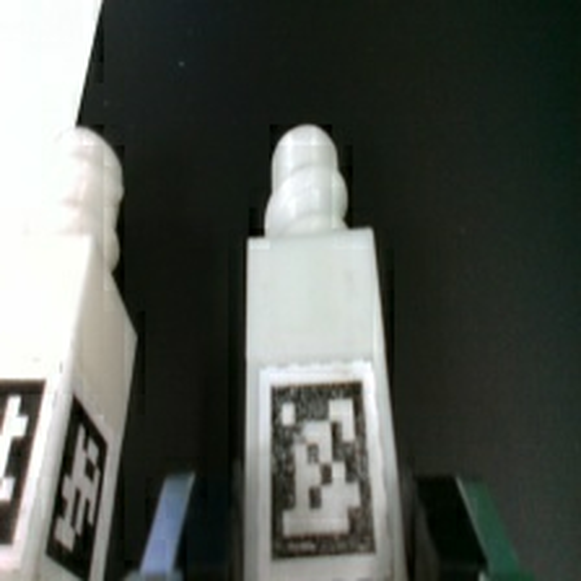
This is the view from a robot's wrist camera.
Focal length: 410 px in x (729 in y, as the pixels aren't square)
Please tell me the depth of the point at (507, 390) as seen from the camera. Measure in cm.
roughly 11.4 centimetres
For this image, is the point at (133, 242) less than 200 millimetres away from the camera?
yep
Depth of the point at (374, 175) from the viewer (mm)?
roughly 138 millimetres
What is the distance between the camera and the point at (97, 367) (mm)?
roughly 98 millimetres
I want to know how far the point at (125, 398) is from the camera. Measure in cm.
roughly 11.3 centimetres
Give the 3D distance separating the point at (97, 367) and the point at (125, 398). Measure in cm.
roughly 1.6 centimetres
